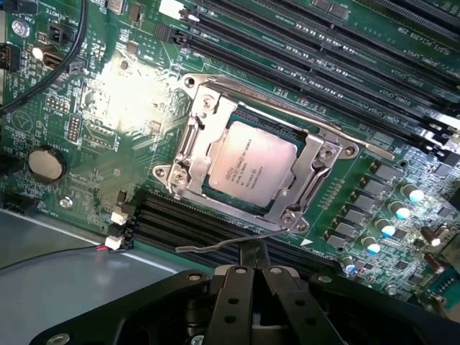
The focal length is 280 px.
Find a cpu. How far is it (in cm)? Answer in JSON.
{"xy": [252, 164], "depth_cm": 15.4}
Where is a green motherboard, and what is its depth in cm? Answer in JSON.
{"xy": [115, 101], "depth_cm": 15.3}
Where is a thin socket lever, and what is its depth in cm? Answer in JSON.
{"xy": [216, 246], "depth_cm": 18.3}
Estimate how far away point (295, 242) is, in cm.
18.4
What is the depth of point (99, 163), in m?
0.17
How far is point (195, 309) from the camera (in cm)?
10.1
